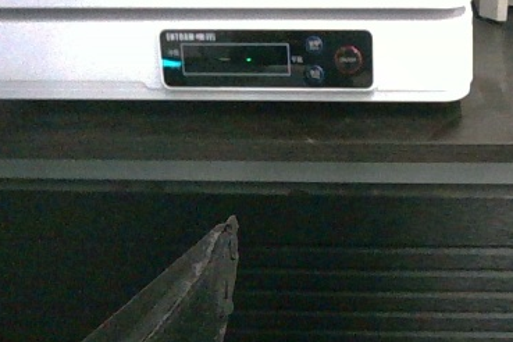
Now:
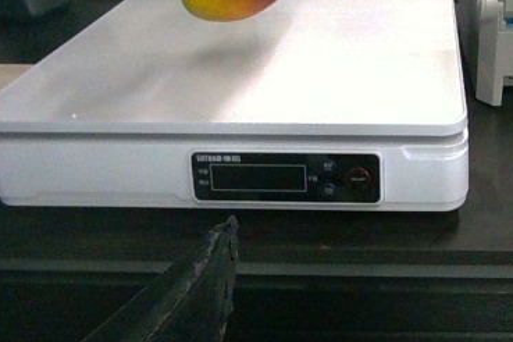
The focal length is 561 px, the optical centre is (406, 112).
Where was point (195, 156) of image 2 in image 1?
[164, 34]
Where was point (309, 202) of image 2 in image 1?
[293, 88]
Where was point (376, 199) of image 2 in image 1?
[368, 84]
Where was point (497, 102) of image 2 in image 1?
[502, 17]
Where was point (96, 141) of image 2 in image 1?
[53, 18]
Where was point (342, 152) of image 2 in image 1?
[330, 28]
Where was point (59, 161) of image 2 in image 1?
[11, 43]
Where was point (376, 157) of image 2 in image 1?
[367, 34]
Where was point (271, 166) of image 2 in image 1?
[250, 44]
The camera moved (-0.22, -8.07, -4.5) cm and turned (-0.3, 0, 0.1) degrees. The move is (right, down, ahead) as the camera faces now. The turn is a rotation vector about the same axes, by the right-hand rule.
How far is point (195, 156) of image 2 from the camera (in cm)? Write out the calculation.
Match in image 1: (164, 34)
Lens distortion: small
Corrected for the turn = (164, 34) rotated by (0.3, 0, -0.1) degrees = (164, 31)
Parallax in y = 31 - 156 = -125 px
Pixels from centre = 31 - 112 = -81 px
Depth = (focal length * move down - pixels from centre * move ahead) / parallax = (561 * (-8.07) - (-81) * (-4.5)) / (-125) = (-4527.27 - 364.5) / (-125) = -4891.77 / (-125) = 39.1 cm
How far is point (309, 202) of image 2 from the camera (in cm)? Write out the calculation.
Match in image 1: (293, 88)
Lens distortion: small
Corrected for the turn = (293, 88) rotated by (0.3, 0, -0.1) degrees = (293, 85)
Parallax in y = 85 - 202 = -117 px
Pixels from centre = 85 - 112 = -27 px
Depth = (focal length * move down - pixels from centre * move ahead) / parallax = (561 * (-8.07) - (-27) * (-4.5)) / (-117) = (-4527.27 - 121.5) / (-117) = -4648.77 / (-117) = 39.7 cm
